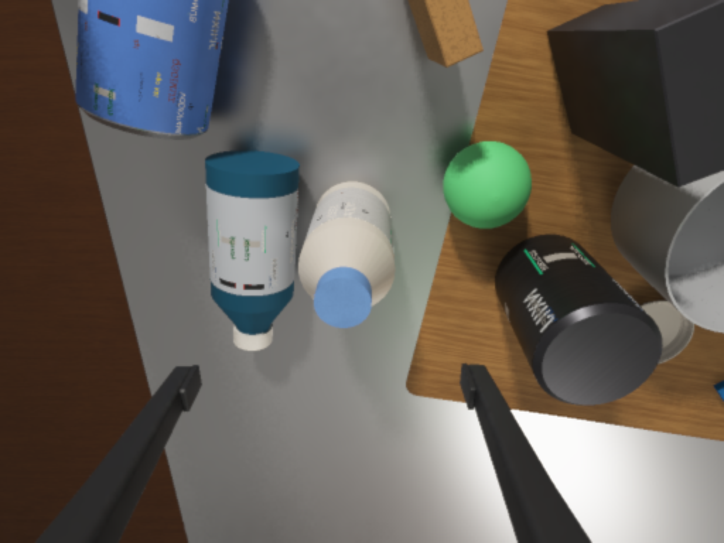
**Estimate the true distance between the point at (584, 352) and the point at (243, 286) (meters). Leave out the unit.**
0.215

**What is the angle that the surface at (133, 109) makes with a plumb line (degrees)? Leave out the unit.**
77

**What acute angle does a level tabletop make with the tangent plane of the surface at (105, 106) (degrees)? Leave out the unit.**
10

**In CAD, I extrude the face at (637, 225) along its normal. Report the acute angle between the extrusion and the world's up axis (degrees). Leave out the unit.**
88

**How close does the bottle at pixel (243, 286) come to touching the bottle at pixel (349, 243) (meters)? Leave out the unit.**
0.009

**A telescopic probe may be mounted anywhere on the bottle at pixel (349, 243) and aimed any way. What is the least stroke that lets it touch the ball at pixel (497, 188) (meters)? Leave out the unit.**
0.040

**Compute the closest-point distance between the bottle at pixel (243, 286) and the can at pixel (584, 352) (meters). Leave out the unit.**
0.153

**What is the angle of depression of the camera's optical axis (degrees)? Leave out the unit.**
63

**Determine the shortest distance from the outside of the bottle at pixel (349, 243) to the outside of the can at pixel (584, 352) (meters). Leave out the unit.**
0.090

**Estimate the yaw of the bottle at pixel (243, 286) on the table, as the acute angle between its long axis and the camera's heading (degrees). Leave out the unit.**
3

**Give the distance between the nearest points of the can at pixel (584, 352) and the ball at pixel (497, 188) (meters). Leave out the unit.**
0.034

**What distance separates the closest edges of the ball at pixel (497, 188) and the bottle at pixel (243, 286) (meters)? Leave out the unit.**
0.096

